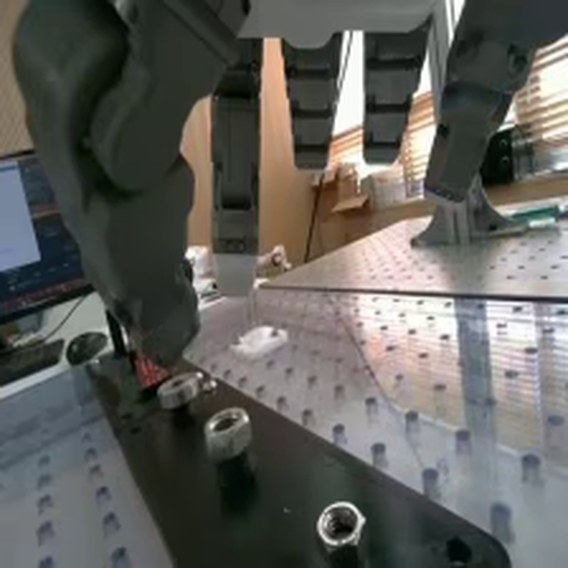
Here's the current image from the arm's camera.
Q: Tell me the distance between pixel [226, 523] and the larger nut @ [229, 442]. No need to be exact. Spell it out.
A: One inch.
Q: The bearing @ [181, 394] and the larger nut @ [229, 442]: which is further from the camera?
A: The bearing.
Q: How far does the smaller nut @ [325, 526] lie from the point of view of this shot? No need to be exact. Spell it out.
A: Four inches.
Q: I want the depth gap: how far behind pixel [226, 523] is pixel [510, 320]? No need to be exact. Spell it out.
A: Four inches.
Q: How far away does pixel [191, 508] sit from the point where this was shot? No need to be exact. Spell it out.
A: Five inches.
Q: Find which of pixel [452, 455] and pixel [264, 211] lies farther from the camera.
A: Pixel [264, 211].
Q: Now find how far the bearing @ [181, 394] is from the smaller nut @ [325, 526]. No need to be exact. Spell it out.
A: Five inches.
